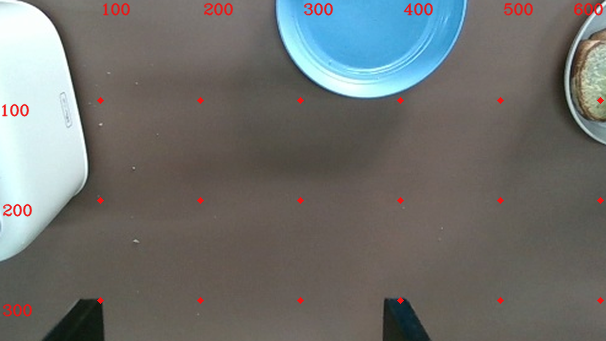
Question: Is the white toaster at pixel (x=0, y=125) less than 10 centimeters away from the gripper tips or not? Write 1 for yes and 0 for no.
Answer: 0

